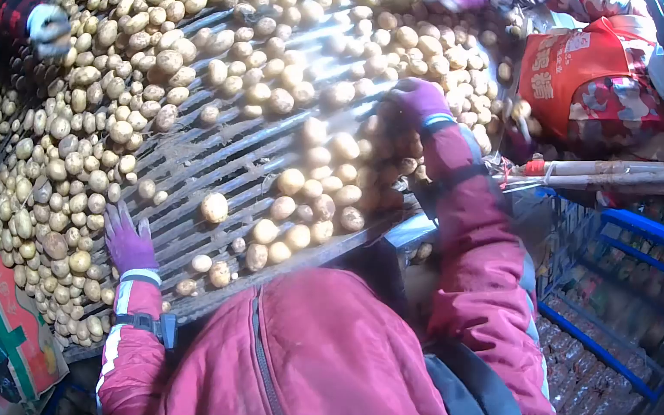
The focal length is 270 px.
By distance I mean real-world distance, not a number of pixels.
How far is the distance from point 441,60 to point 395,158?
238 mm

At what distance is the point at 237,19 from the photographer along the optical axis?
0.38 meters

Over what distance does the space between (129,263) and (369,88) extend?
0.57 meters

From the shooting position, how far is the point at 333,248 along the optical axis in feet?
1.62

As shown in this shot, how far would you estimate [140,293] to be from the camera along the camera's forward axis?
35.2cm

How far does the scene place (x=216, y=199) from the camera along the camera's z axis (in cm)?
43.9

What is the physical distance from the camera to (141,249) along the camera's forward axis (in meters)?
0.41

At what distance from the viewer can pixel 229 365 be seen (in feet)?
0.62

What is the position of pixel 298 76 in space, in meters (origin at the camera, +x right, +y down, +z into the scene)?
(-0.060, -0.236, 0.436)

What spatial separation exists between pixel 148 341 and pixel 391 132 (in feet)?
1.87

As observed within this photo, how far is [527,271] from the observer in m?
0.26

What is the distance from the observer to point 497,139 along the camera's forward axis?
0.55 metres

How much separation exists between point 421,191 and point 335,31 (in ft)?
1.13

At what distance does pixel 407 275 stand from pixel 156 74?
26.80 inches

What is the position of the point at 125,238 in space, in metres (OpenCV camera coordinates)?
(-0.391, 0.060, 0.389)

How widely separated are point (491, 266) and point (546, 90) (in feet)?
1.61

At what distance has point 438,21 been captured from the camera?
46.7 centimetres

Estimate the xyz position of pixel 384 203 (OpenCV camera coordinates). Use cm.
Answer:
(10.4, -0.7, 52.5)
